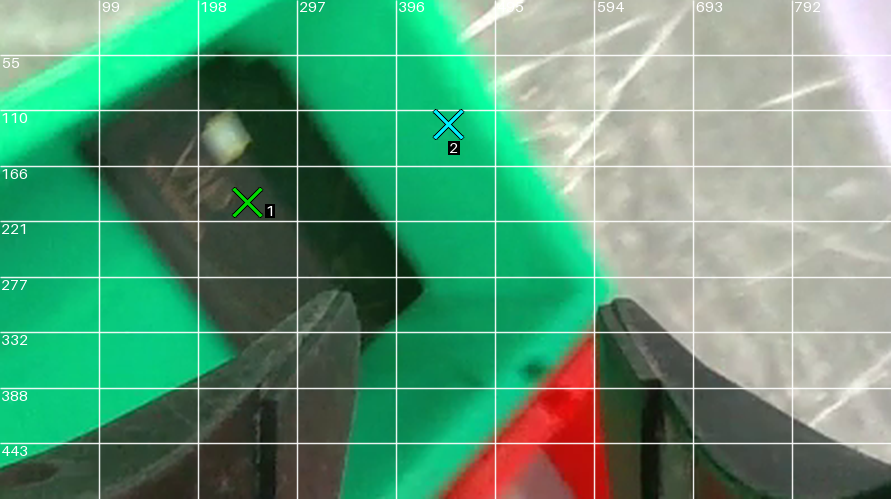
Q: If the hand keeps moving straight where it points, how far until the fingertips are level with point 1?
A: 3.1in
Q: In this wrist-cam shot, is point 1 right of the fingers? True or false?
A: False
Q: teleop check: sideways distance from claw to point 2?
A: 0.5in to the left
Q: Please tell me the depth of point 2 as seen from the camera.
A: 8.6in
